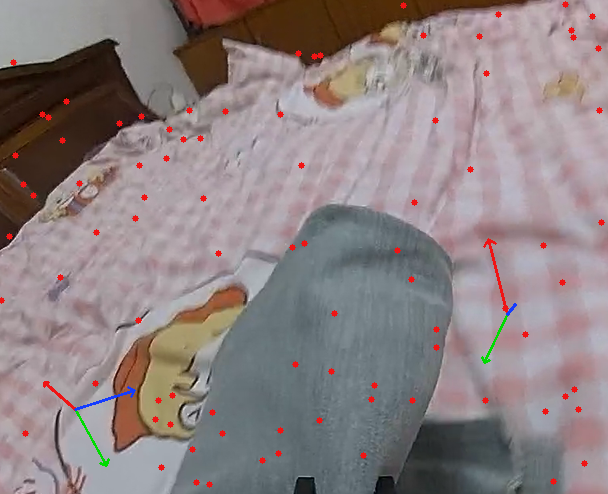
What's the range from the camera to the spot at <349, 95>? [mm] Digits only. 738
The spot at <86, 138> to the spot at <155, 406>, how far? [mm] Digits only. 1496
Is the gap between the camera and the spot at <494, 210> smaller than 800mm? yes
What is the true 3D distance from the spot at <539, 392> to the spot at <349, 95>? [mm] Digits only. 613
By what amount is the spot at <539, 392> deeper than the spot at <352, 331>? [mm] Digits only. 60
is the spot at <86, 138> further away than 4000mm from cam no
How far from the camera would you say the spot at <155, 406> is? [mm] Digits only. 326
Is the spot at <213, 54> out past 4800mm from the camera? no
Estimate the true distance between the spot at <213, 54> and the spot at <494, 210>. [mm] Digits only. 2286
